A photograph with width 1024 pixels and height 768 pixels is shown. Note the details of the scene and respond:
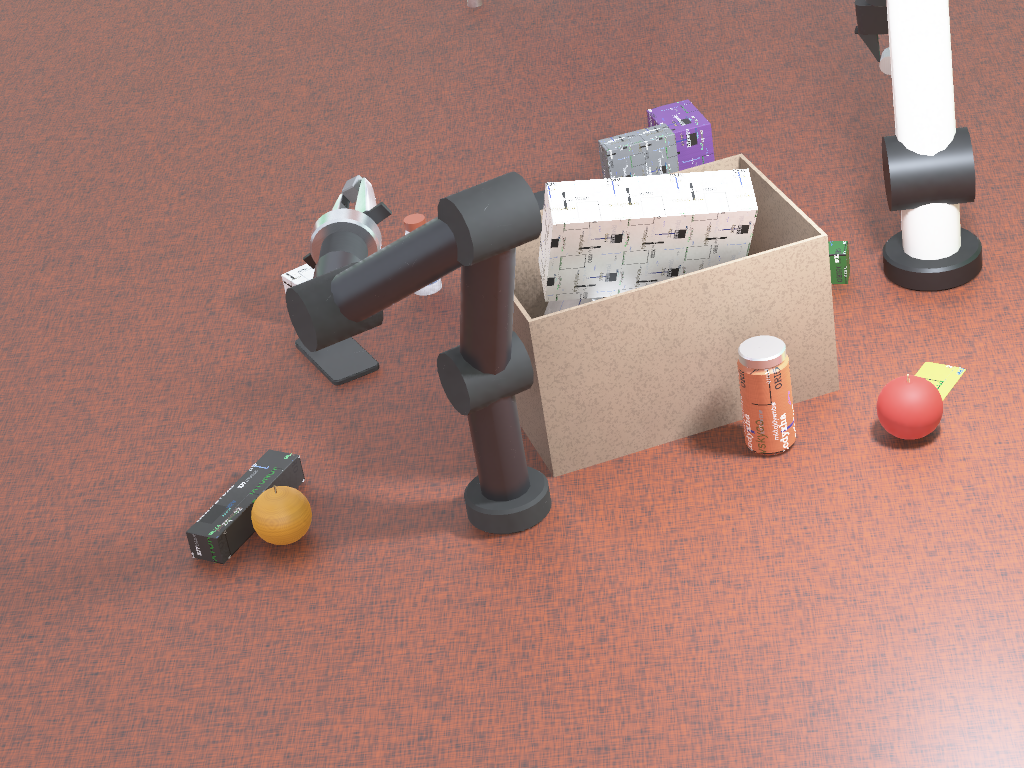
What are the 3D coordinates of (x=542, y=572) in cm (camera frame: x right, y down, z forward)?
(3.5, 21.5, 248.7)

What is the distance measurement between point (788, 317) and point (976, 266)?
1.254 feet

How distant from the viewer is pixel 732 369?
2.654 metres

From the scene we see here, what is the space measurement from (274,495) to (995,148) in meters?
1.267

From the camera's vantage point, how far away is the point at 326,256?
8.145ft

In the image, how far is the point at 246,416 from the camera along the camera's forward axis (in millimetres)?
2870

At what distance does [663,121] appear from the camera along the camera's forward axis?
307.0 cm

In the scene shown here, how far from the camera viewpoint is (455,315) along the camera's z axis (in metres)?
3.018

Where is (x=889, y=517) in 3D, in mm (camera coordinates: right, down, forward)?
(430, 152, 2481)

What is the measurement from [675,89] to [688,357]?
102.1 centimetres

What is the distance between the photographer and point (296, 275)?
119.83 inches

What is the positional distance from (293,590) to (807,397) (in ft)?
2.244

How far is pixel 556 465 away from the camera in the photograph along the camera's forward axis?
2.640 m

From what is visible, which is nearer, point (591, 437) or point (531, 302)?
point (591, 437)

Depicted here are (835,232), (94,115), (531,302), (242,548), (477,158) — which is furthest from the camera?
(94,115)

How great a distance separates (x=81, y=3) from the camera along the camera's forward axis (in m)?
4.279

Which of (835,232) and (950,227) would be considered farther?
(835,232)
